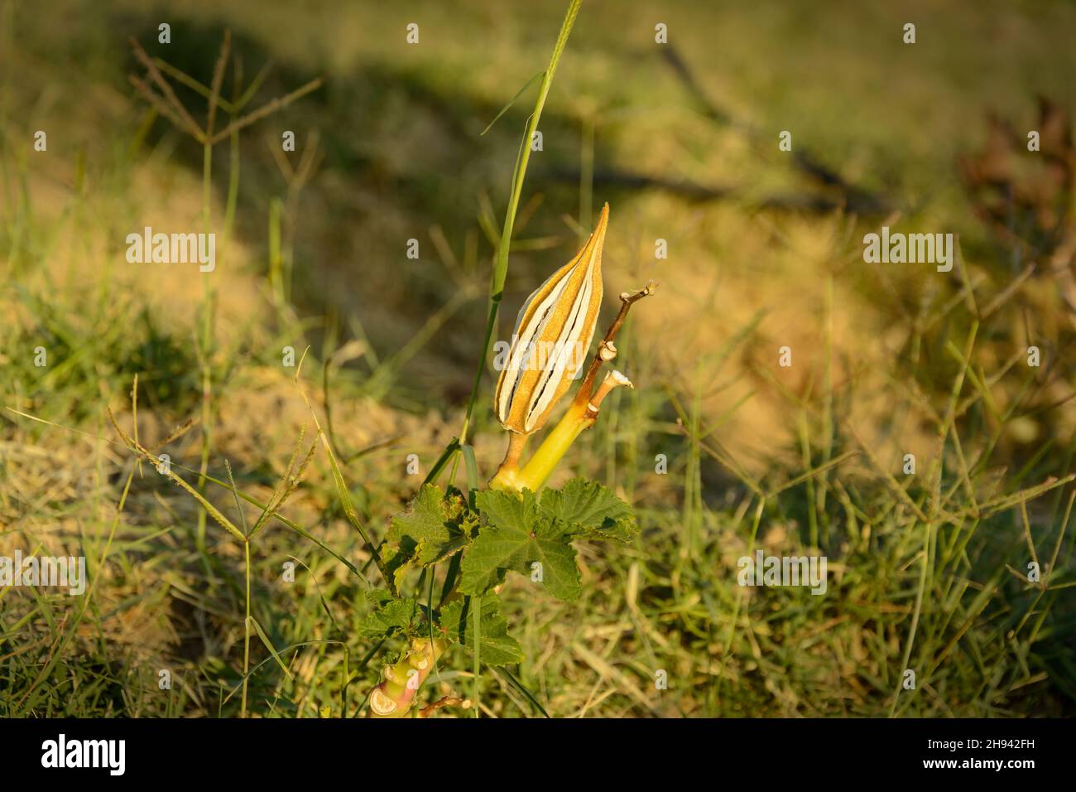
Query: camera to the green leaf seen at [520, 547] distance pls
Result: 70.9 cm.
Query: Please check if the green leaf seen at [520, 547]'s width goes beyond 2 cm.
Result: Yep.
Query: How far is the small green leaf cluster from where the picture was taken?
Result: 70.5 cm.
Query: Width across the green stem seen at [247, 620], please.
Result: 0.2 cm.
